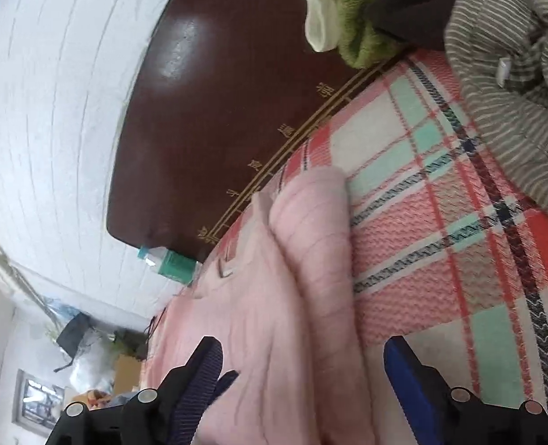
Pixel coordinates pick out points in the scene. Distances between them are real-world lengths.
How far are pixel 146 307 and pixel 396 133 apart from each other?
1.113m

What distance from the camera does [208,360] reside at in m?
0.094

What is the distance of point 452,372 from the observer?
0.087 metres

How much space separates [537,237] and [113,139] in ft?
1.735

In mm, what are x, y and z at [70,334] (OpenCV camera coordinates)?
(-1203, 567, 1175)

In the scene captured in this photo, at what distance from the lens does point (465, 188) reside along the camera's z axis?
11.8cm

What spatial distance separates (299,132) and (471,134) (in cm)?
24.3

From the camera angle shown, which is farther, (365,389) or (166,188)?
(166,188)

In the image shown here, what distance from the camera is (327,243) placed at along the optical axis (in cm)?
17.2

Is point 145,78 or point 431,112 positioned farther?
point 145,78

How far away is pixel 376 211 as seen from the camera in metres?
0.172

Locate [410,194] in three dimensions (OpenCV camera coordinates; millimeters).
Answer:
(81, -19, 151)

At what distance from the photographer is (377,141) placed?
0.199 metres

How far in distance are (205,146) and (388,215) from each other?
0.976 ft

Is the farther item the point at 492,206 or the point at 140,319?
the point at 140,319

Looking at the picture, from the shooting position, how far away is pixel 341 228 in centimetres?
17.7

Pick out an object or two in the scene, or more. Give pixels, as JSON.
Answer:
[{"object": "water bottle", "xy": [167, 259]}]

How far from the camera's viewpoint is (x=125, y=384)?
3.656 ft
